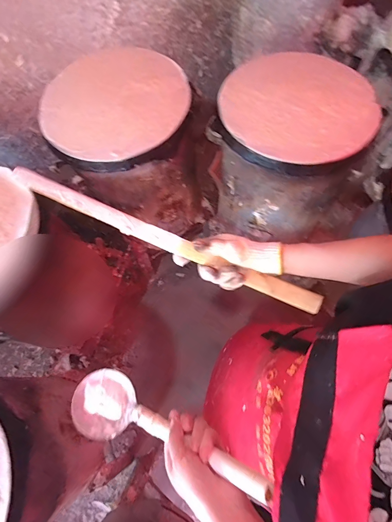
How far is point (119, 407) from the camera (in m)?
0.366
